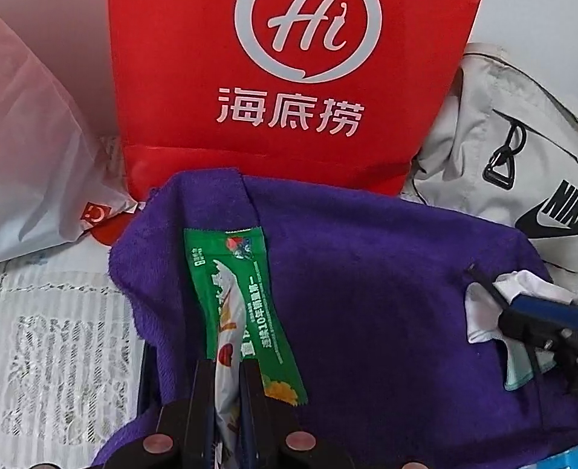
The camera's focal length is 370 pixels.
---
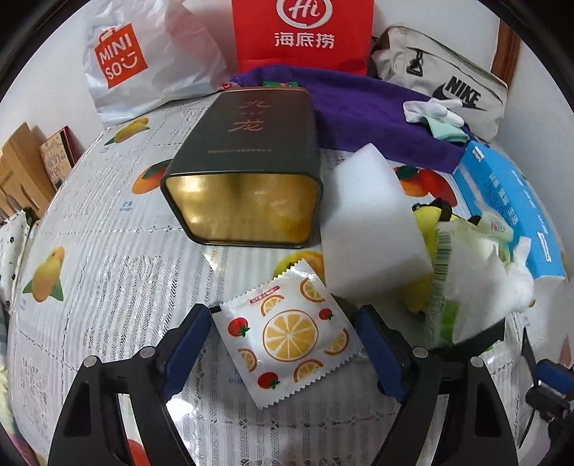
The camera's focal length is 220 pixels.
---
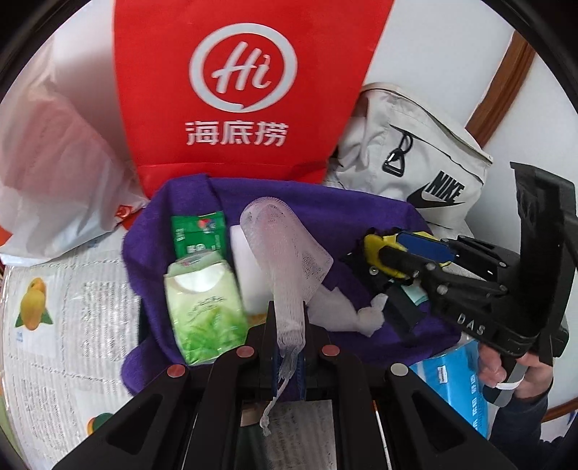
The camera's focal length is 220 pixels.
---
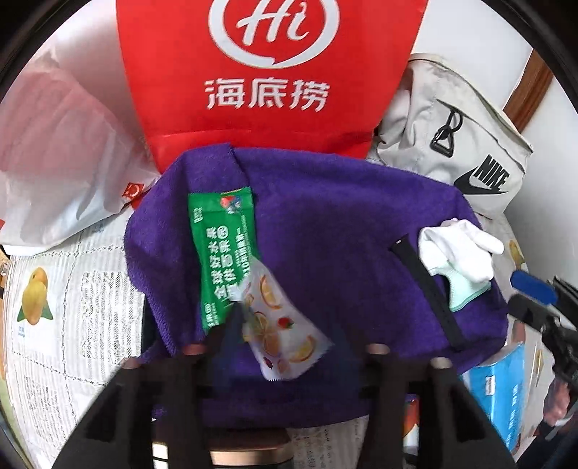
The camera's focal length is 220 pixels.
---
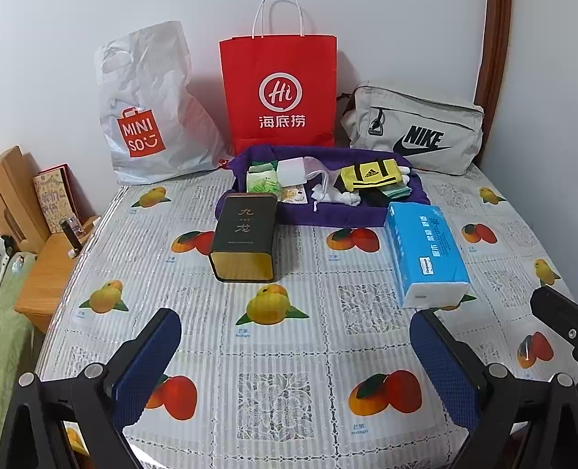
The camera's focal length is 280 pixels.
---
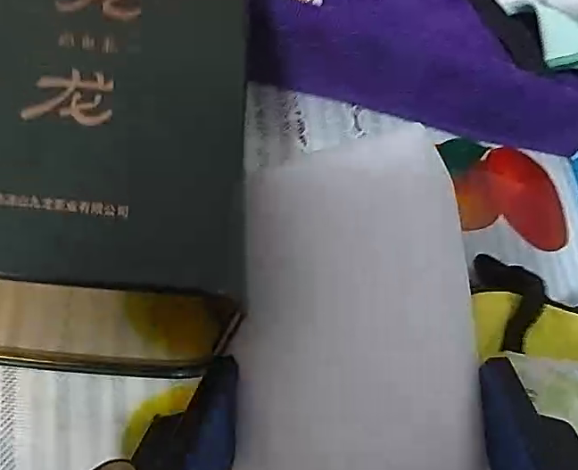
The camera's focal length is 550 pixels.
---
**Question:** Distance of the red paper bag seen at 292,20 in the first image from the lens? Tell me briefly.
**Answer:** That's 7.3 in.

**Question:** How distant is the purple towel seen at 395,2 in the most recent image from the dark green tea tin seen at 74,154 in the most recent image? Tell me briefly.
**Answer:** 8.4 in

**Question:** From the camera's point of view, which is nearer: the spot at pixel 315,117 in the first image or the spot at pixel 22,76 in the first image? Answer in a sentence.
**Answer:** The closer one is the spot at pixel 22,76 in the first image.

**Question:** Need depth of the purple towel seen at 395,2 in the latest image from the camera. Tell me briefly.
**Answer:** 10.2 in.

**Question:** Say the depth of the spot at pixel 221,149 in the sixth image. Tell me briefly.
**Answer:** It's about 4.4 in away.

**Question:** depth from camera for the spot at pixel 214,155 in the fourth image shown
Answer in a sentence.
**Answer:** The spot at pixel 214,155 in the fourth image shown sits about 6.7 in away.

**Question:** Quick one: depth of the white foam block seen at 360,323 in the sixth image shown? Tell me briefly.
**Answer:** Approximately 4.1 in.

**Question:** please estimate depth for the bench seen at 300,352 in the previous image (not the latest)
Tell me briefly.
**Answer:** 11.7 in.

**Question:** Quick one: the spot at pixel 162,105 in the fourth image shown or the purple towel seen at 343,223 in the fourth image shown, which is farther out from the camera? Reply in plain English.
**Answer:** The purple towel seen at 343,223 in the fourth image shown.

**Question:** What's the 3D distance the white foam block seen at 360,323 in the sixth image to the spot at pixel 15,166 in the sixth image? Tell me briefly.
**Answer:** approx 2.9 in

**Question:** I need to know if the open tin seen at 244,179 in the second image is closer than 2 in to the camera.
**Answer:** No.

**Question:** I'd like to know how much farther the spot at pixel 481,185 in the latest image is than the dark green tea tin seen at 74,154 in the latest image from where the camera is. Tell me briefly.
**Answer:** It's 4.7 in deeper.

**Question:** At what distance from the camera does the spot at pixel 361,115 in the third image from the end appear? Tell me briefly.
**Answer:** Depth: 6.4 in.

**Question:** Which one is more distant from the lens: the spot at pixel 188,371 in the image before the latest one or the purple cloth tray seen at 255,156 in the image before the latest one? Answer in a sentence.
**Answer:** That's the purple cloth tray seen at 255,156 in the image before the latest one.

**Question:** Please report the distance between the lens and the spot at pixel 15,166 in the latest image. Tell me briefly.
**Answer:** About 3.7 in from the camera.

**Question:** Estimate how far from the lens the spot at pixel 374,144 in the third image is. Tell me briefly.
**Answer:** Its depth is about 10.1 in.

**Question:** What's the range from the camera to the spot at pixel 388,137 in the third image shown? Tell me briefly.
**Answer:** It's roughly 9.7 in from the lens.

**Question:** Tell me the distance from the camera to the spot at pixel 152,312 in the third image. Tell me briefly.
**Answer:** Depth: 5.6 in.

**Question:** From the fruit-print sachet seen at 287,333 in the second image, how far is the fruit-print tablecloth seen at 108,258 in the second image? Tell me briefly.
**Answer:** I'd say 5.8 in.

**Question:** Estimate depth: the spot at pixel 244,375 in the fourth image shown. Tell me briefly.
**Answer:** Depth: 5.0 in.

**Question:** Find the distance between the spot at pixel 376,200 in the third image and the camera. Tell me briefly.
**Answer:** Close to 10.8 in.

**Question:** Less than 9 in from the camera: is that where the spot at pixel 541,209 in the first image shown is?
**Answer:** No.

